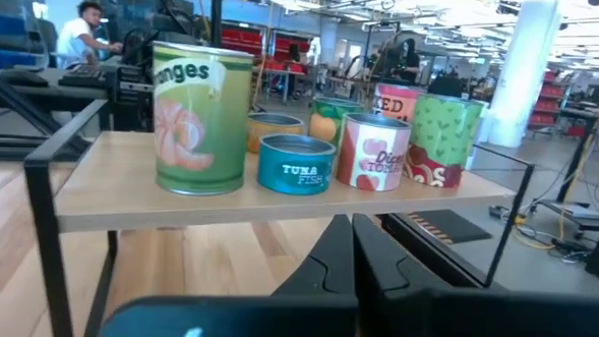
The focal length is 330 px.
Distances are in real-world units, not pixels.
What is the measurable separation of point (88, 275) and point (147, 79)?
31.0cm

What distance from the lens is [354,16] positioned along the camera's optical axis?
13.501 feet

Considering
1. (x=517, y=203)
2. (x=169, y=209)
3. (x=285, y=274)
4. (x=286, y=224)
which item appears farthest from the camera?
(x=286, y=224)

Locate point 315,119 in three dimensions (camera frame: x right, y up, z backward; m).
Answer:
(0.021, 0.061, -0.413)

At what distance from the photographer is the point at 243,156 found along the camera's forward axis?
0.903 feet

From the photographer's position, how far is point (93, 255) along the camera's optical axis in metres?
0.415

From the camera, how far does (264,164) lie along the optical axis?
28.5 cm

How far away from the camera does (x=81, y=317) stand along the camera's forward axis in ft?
1.043

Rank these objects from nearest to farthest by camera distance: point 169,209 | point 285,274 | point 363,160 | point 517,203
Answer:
point 169,209 → point 363,160 → point 517,203 → point 285,274

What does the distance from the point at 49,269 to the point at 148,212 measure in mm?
71

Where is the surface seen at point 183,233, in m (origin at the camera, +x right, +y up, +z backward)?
(-0.170, -0.096, -0.486)

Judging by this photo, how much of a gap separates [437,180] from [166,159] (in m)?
0.263

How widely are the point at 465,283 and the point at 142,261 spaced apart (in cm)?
41.5

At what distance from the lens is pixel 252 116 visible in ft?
1.284

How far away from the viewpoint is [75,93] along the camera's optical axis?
1036 millimetres

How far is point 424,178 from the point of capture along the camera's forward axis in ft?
1.131

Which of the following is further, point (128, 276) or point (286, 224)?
point (286, 224)

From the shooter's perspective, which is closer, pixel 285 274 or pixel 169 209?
pixel 169 209

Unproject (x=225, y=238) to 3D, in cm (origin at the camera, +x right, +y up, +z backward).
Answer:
(-10.9, -10.4, -48.6)

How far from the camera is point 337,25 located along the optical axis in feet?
13.557

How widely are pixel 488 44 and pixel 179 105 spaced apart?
4871 millimetres

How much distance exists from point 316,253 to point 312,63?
13.720 ft

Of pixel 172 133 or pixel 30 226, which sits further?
pixel 30 226
